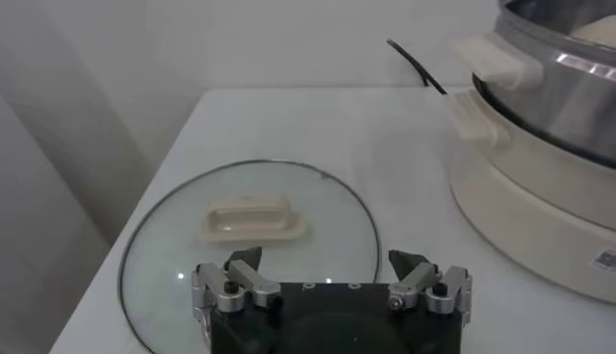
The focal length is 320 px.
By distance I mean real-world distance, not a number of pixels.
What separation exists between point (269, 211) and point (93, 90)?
545 millimetres

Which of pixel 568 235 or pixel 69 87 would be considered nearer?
pixel 568 235

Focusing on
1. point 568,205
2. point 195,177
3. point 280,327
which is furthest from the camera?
point 195,177

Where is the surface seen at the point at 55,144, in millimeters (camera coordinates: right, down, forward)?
(-583, -77, 718)

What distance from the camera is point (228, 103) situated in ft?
1.969

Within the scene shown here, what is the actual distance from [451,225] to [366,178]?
12.6 centimetres

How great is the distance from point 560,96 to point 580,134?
0.033 m

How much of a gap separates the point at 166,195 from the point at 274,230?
0.174m

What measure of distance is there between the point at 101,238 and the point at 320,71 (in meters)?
0.635

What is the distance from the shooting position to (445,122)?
0.550 m

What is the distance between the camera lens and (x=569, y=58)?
0.233 metres

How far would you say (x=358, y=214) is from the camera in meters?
0.389

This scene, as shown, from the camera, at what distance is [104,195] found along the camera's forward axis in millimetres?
825

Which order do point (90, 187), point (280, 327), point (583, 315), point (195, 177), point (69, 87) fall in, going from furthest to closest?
point (90, 187), point (69, 87), point (195, 177), point (583, 315), point (280, 327)

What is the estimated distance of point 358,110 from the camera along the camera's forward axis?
579 mm

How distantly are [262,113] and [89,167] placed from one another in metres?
0.500

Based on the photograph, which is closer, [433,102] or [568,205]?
[568,205]

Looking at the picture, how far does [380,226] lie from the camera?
0.382m

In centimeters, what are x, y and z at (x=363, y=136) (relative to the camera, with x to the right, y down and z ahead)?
(8.8, -6.9, 51.8)

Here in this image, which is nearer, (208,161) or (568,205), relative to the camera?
(568,205)

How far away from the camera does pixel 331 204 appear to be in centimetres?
40.1

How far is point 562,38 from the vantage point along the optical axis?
23.3 centimetres

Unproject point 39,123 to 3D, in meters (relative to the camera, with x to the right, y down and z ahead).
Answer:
(-0.588, -0.119, 0.682)
